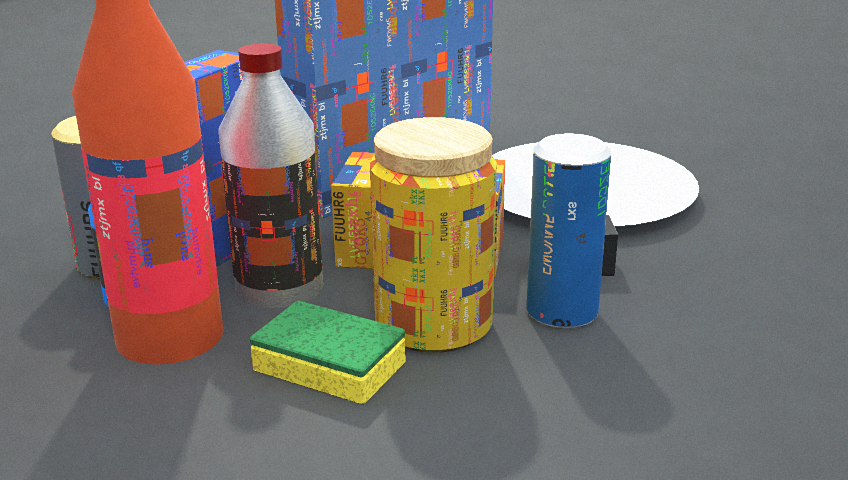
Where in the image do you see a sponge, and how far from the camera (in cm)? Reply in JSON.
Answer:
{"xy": [329, 351], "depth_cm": 63.0}

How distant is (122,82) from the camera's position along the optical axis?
585mm

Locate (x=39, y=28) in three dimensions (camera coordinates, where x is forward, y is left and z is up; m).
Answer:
(1.535, 0.608, 0.334)

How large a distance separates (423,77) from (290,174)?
0.851 feet

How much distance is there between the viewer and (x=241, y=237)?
28.22 inches

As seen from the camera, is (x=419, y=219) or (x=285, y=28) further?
(x=285, y=28)

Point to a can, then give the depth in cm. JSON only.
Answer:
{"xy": [567, 229], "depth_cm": 66.5}

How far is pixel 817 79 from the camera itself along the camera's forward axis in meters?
1.26

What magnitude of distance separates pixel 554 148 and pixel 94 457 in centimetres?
35.2

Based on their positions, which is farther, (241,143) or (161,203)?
(241,143)

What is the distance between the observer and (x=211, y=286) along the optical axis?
67.2 cm

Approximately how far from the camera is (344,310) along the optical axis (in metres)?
0.73

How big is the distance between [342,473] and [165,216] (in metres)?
0.20

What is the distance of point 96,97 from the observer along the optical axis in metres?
0.59

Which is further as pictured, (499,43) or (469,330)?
(499,43)

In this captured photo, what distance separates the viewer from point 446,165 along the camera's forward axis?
0.61 metres

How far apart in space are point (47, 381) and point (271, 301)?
167 mm

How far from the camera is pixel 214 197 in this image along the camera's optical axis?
0.78 m

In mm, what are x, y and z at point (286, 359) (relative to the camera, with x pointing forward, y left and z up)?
(637, 90, -78)
